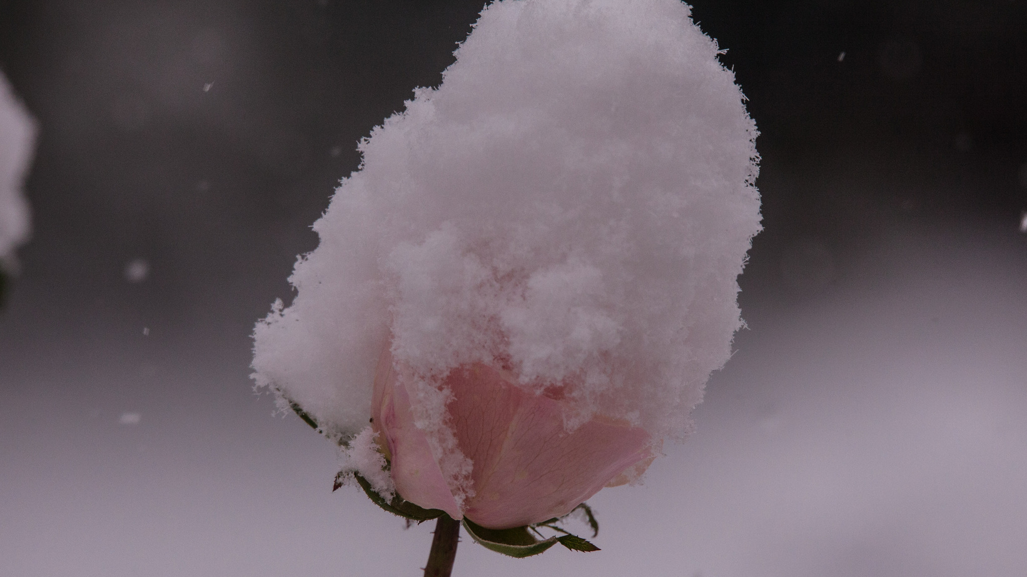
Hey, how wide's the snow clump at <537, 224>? 4.8 centimetres.
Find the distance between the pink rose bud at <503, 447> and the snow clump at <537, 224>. 2.8 centimetres.
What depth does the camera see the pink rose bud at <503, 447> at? 12.1 centimetres.
